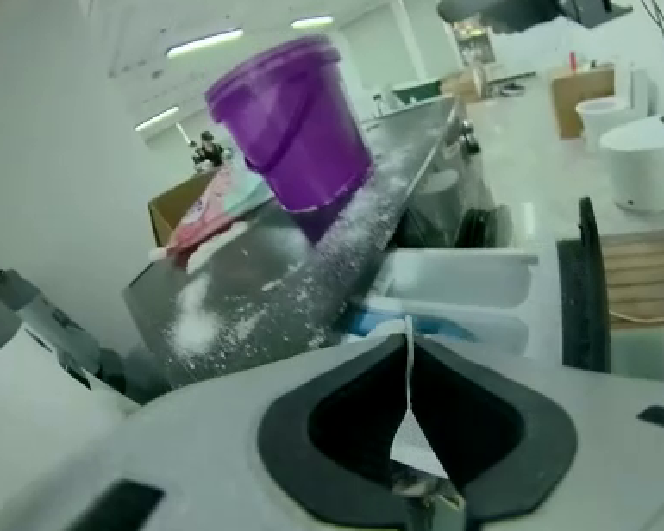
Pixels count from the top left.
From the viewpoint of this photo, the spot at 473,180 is 36.4 cm away.
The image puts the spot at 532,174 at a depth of 165.2 cm.
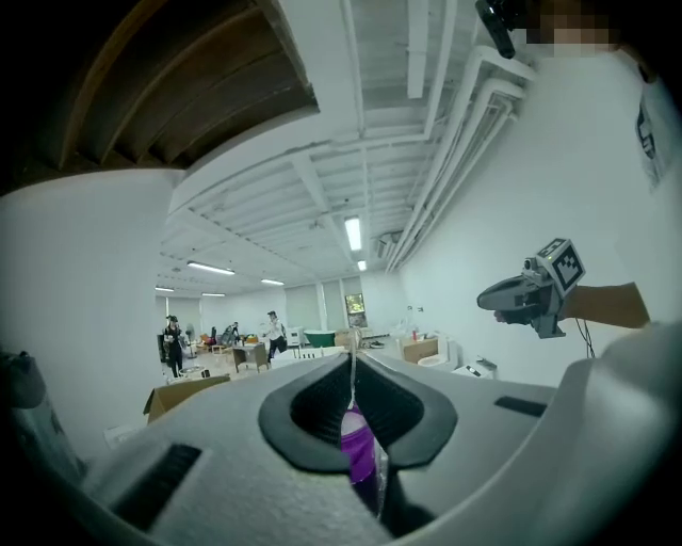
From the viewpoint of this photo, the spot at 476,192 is 131.8 cm away.
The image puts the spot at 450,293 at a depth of 227.8 cm.
